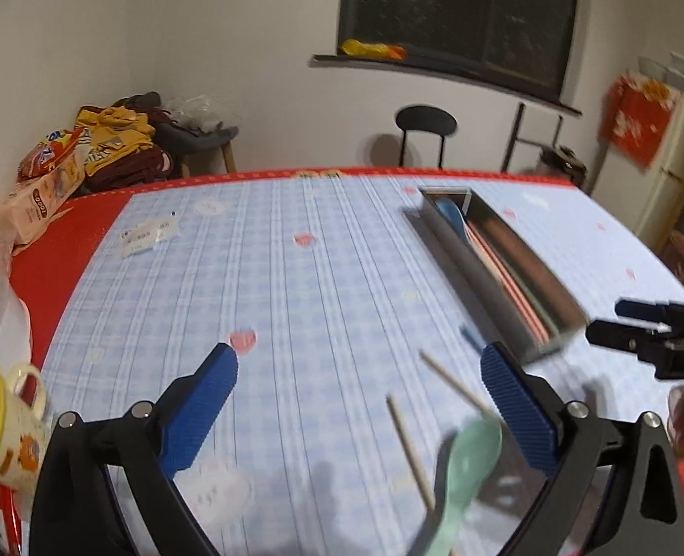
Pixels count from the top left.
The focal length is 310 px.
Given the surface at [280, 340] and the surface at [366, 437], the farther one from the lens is the surface at [280, 340].
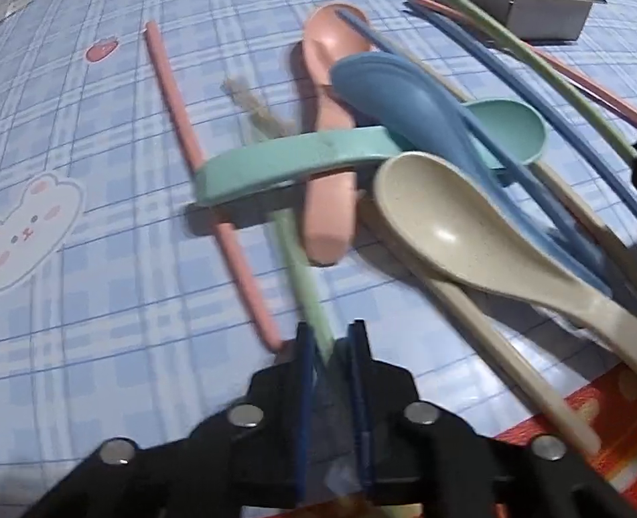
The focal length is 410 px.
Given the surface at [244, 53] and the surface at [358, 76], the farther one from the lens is the surface at [244, 53].
